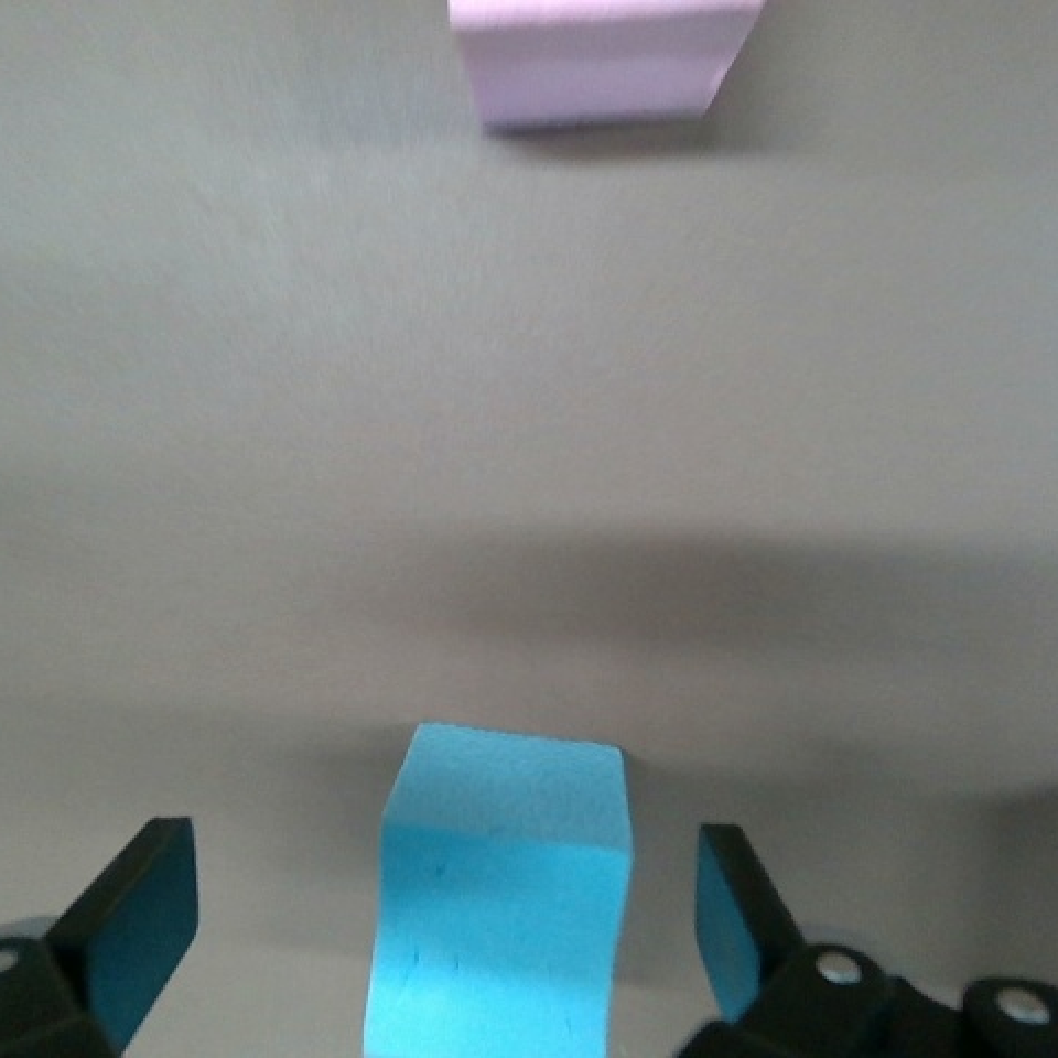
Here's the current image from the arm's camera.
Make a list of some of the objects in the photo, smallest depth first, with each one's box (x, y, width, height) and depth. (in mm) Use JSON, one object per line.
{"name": "pink block", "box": [450, 0, 315, 128], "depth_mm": 182}
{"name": "light blue block", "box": [364, 723, 269, 335], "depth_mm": 199}

